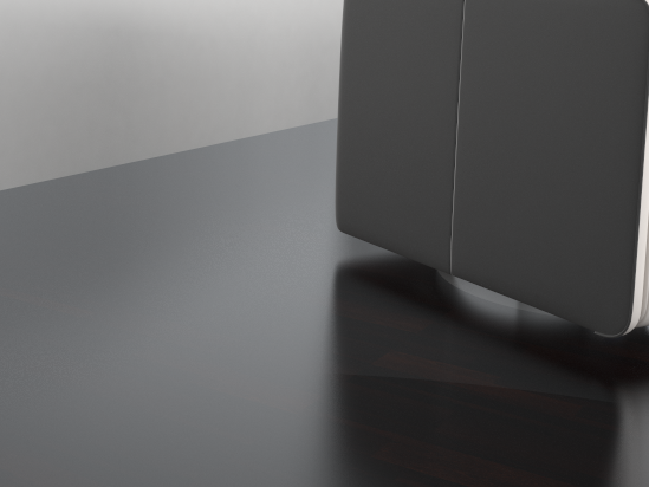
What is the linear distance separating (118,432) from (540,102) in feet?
3.12

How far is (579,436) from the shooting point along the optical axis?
63.8 inches

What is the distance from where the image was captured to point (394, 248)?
236cm

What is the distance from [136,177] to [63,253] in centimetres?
86

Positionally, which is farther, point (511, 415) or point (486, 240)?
point (486, 240)

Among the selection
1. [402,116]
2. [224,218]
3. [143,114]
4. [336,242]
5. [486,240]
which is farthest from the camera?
[143,114]

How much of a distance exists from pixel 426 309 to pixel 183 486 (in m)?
0.85

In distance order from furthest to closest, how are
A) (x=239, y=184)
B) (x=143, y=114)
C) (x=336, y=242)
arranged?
1. (x=143, y=114)
2. (x=239, y=184)
3. (x=336, y=242)

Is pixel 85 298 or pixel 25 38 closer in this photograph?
pixel 85 298

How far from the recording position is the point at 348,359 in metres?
1.88

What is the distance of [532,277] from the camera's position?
6.63ft

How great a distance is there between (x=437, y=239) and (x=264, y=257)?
0.45m

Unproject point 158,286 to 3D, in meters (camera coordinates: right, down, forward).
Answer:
(-0.35, 0.09, 2.23)

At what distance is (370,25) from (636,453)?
3.73 ft

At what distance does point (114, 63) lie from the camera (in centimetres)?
332

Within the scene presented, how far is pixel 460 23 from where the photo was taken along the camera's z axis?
2087 mm

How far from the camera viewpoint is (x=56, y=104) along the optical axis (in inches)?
124

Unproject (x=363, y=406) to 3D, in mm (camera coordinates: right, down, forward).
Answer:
(61, 250, 1695)

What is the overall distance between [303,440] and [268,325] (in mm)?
478

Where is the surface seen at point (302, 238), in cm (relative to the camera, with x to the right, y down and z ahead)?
(-6, -2, 265)

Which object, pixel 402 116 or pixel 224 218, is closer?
pixel 402 116

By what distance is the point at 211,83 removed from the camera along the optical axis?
3.80m

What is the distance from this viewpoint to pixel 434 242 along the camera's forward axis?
88.3 inches
